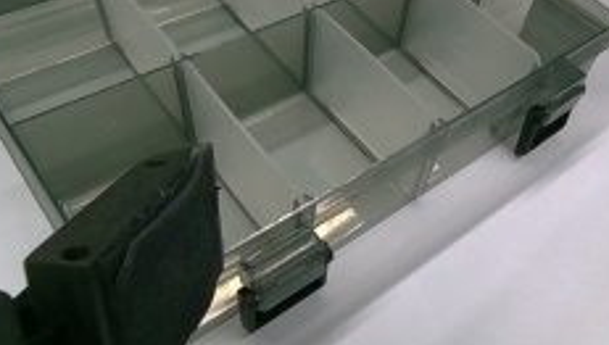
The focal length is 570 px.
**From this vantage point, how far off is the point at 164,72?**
I'd say 7.0 inches.

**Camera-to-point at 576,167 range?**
Roughly 8.3 inches.

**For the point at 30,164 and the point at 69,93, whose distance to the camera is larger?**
The point at 69,93 is the more distant one.

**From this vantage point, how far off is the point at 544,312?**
Maybe 6.9 inches.

